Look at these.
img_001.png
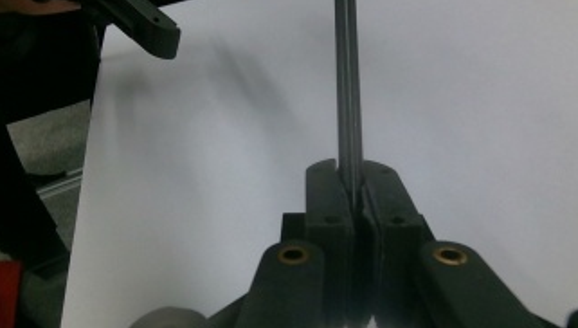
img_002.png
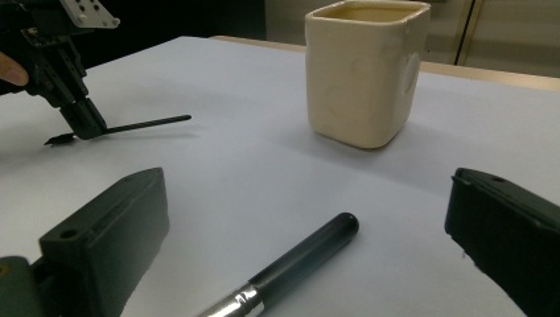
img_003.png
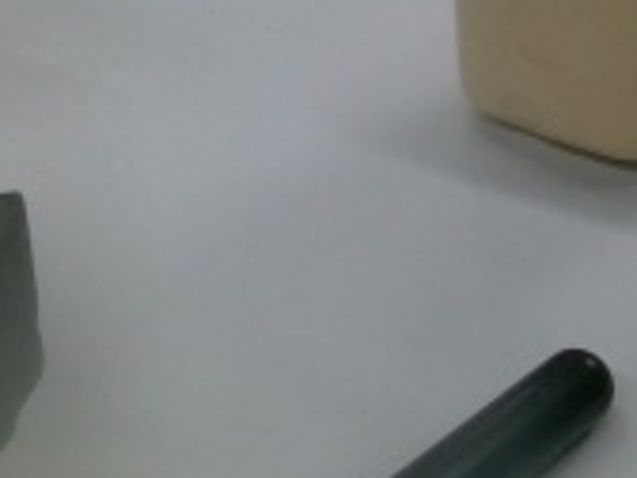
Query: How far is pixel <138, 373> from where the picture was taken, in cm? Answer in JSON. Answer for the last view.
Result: {"estimate_cm": 21.5}
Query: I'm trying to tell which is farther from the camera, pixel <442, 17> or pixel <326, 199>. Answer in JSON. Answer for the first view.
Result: {"estimate": "pixel <442, 17>"}
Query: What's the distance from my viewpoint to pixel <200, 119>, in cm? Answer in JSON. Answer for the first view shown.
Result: {"estimate_cm": 28.7}
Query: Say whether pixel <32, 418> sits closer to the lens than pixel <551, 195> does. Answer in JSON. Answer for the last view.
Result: {"estimate": true}
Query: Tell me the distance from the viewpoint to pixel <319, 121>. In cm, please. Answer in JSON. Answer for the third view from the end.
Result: {"estimate_cm": 25.9}
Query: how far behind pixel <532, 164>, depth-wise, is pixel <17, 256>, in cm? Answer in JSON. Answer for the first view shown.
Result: {"estimate_cm": 27.3}
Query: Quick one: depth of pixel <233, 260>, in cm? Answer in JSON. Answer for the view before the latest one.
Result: {"estimate_cm": 18.1}
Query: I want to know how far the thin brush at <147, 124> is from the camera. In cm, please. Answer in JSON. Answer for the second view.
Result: {"estimate_cm": 31.3}
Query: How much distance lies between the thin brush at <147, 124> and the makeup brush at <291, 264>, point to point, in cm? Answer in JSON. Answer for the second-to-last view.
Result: {"estimate_cm": 23.6}
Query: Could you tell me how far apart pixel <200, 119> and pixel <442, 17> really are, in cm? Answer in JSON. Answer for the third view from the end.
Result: {"estimate_cm": 21.8}
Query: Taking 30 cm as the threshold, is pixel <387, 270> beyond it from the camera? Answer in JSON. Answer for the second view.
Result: {"estimate": false}
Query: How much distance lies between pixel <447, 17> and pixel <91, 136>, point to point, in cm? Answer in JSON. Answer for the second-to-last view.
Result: {"estimate_cm": 141.9}
